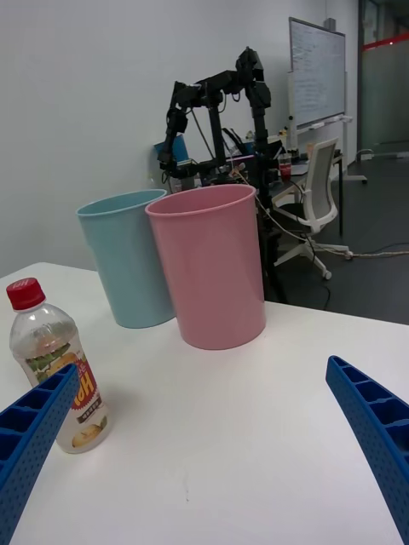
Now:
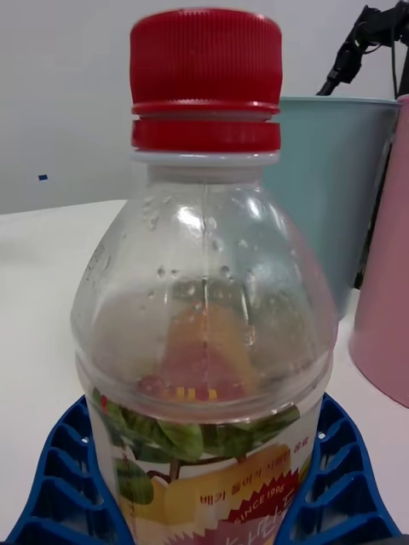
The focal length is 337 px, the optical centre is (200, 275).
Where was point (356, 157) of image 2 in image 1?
[144, 232]
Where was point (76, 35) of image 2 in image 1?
out of view
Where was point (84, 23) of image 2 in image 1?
out of view
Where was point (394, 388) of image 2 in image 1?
[192, 342]
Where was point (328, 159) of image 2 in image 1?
[130, 237]
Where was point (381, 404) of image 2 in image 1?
[187, 352]
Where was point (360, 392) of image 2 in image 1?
[179, 349]
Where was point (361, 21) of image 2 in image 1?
[175, 93]
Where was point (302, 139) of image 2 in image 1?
[113, 231]
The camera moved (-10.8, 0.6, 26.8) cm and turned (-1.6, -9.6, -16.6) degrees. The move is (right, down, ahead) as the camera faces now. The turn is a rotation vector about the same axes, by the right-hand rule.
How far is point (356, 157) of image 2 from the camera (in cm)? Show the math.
In image 1: (144, 232)
Lens distortion: small
Corrected for the turn = (144, 232) rotated by (1.6, 9.6, 16.6) degrees = (216, 217)
Shift in x = 216 - 356 = -140 px
Pixels from centre = 216 - 200 = 16 px
Depth = (focal length * move right - pixels from centre * move ahead) / shift = (337 * (-10.8) - 16 * 26.8) / (-140) = (-3639.6 - 428.8) / (-140) = -4068.4 / (-140) = 29.1 cm
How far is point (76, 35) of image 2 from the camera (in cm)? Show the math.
In image 1: out of view, so can't triangulate
Depth ≈ 114.1 cm
